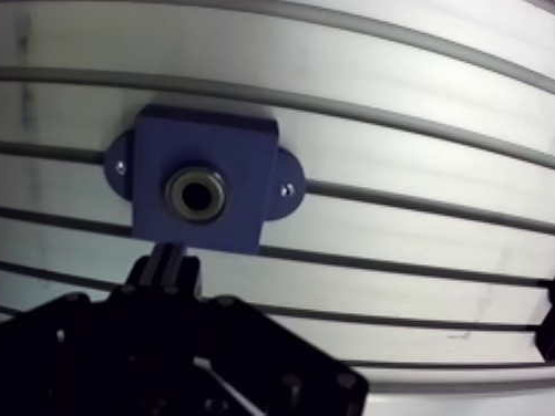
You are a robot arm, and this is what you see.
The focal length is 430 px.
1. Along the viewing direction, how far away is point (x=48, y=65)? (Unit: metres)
roughly 0.211 m
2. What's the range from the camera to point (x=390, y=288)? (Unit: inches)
roughly 11.6 in
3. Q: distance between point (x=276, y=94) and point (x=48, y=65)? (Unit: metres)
roughly 0.135 m
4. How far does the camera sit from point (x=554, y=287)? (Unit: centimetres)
roughly 30.2 cm
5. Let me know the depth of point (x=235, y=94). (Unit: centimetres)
roughly 23.2 cm
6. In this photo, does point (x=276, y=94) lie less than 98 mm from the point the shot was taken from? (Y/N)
N
